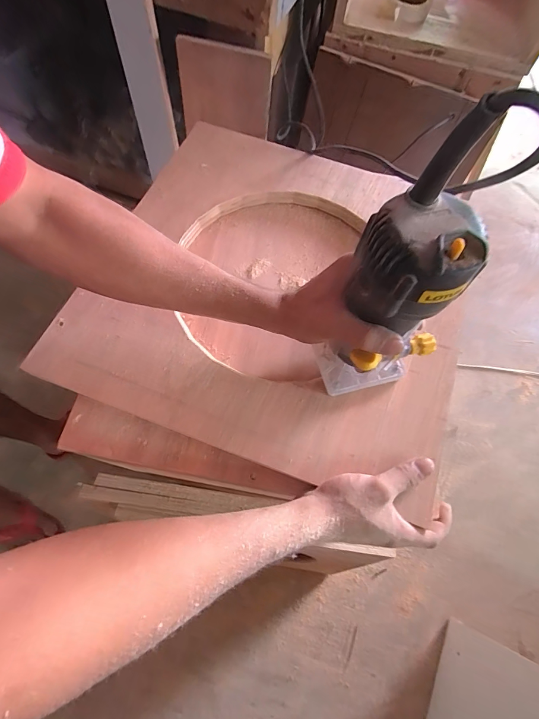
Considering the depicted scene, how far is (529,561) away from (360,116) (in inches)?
50.70

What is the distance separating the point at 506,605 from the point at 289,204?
1.139 m

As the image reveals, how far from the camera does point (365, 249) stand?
0.751ft

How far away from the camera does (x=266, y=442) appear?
348 mm

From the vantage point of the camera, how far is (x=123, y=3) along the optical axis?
634 mm

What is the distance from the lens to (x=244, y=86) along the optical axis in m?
0.695

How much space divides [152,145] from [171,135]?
0.190 ft

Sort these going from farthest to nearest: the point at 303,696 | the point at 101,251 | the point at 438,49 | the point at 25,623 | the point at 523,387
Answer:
the point at 523,387 → the point at 303,696 → the point at 438,49 → the point at 101,251 → the point at 25,623

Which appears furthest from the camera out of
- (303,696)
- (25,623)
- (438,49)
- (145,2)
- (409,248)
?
(303,696)

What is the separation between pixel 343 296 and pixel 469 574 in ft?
3.341

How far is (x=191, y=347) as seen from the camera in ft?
1.256

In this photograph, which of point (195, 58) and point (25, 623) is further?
point (195, 58)

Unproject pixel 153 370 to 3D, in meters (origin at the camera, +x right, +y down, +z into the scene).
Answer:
(-0.127, 0.012, 0.371)

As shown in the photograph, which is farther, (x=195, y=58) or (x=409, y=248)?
(x=195, y=58)

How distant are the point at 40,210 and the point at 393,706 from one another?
1.181 meters

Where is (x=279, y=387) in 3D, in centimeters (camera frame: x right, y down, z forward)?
(1.1, 3.0, 37.1)

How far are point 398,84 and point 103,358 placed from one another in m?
0.854

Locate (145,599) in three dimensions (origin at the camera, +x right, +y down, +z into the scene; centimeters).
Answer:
(-6.9, 13.4, 19.1)

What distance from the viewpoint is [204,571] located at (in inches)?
8.64

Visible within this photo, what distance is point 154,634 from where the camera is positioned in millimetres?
193

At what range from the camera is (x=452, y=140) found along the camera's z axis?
0.587 feet

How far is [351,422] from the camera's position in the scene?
1.191 ft

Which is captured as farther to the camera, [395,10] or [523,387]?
[523,387]
